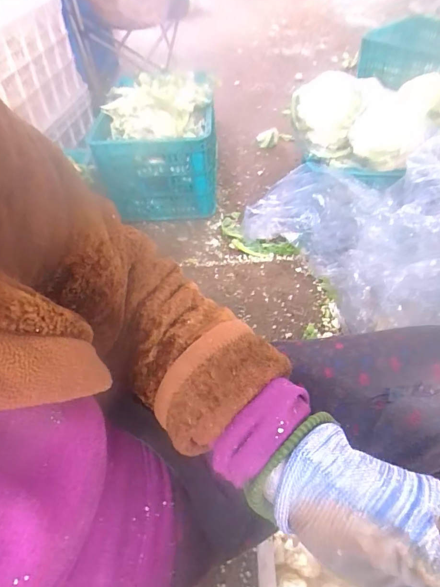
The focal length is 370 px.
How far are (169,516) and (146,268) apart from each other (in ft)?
0.588

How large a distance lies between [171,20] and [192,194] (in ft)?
3.193

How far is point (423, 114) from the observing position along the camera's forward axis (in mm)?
810

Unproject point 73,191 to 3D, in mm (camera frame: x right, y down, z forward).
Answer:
(-87, -60, 217)

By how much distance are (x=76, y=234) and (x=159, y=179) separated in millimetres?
937

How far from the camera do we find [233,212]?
46.77 inches

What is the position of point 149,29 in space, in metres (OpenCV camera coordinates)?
(-0.316, -1.188, 1.658)

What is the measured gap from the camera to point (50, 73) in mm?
1071

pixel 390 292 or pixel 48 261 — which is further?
pixel 390 292

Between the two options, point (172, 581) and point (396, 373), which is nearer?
point (172, 581)

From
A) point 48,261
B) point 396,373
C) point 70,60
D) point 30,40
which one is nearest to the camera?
point 48,261

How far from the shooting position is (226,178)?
138.2 cm

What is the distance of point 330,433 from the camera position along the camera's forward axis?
0.225m

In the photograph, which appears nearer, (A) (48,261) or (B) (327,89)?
(A) (48,261)

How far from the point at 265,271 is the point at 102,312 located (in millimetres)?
832

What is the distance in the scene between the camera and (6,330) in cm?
14.4

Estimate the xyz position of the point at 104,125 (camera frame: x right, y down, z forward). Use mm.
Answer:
(-361, -528, 1153)

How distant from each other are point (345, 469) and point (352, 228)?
0.678 m

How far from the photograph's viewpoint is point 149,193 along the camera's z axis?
1.134m

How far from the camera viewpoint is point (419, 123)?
817mm

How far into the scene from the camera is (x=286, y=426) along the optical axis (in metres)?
0.226

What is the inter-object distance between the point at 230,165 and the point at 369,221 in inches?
31.00

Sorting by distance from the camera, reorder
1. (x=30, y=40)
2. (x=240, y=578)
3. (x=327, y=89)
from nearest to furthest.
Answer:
1. (x=240, y=578)
2. (x=327, y=89)
3. (x=30, y=40)
